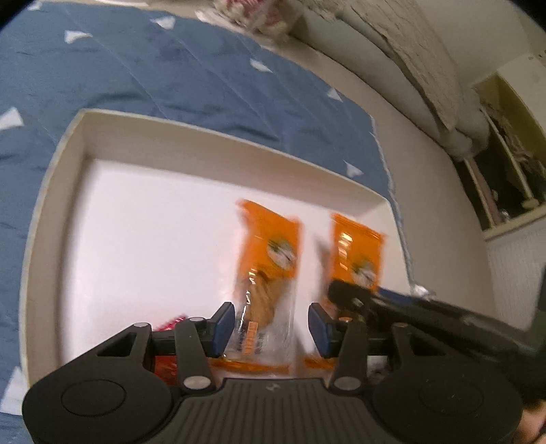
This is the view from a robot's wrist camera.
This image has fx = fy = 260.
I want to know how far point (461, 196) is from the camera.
96.6 cm
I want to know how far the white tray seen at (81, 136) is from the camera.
12.9 cm
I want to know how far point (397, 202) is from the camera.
46.2 cm
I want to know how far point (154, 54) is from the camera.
21.9 cm
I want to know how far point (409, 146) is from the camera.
70.2 cm
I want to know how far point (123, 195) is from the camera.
16.8 cm
